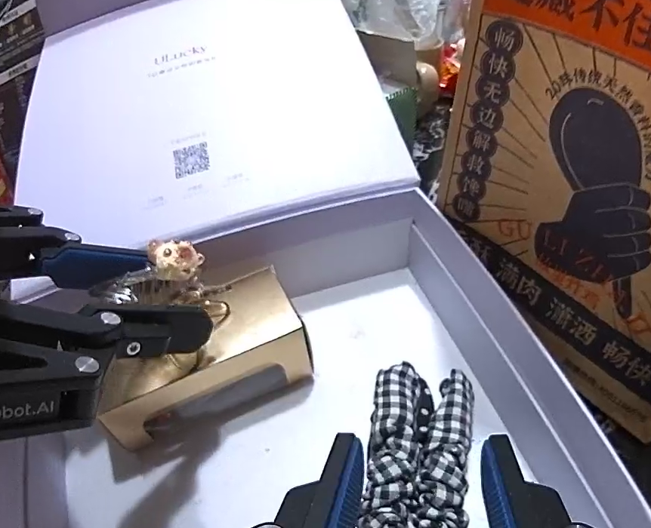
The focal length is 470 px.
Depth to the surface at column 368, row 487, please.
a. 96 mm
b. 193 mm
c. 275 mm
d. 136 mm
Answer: d.
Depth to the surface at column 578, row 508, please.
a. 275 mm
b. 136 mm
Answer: b.
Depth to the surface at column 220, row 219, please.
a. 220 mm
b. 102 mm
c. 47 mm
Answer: a.
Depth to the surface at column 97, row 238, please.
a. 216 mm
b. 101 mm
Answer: a.
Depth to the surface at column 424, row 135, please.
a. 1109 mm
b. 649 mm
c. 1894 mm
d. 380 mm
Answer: d.
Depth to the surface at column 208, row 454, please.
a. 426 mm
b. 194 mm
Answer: b.
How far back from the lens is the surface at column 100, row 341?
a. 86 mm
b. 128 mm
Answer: b.
